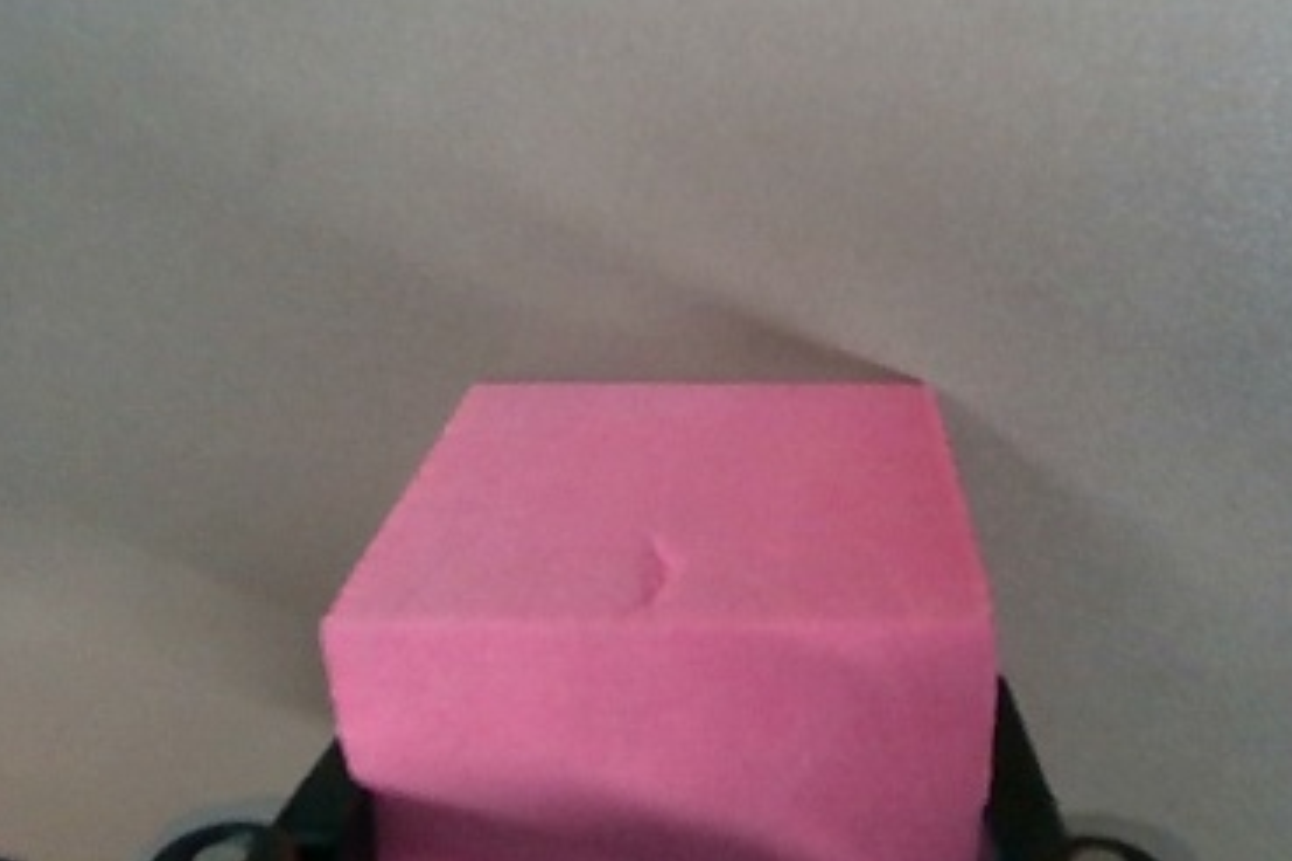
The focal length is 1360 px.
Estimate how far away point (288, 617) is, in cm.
18.8
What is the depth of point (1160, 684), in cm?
18.6
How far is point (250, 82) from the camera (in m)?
0.169
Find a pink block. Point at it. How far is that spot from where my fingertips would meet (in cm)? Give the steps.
Where the fingertips would meet: at (696, 776), depth ≈ 16.4 cm
Pink block: at (667, 642), depth ≈ 11.7 cm
Forward = object depth − fingertip depth = 11.7 − 16.4 = -4.7 cm
Right of the fingertips ≈ 0.0 cm
Down from the fingertips ≈ -2.9 cm
Straight-line distance = √(forward² + right² + down²) = √((-4.7)² + 0.0² + (-2.9)²) = 5.5 cm
